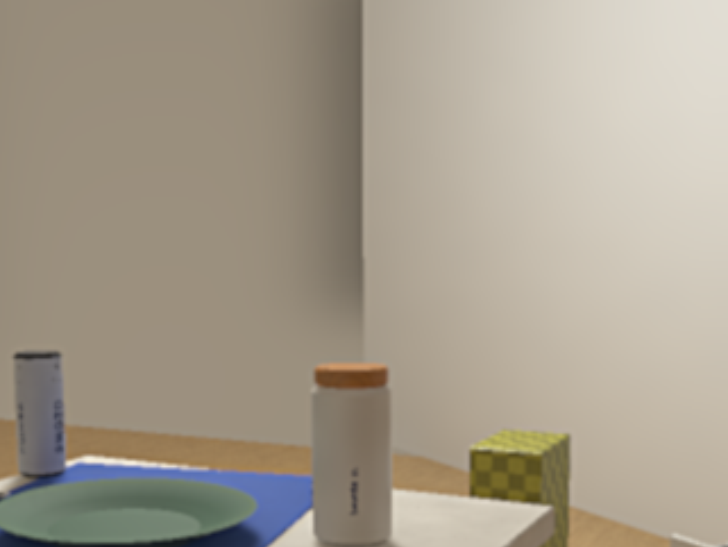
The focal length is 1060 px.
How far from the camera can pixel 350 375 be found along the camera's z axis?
836mm

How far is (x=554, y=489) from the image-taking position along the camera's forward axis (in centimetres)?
265.0

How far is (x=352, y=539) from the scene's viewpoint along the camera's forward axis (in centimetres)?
83.7

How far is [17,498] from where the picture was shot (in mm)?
896

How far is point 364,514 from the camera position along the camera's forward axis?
0.838 m
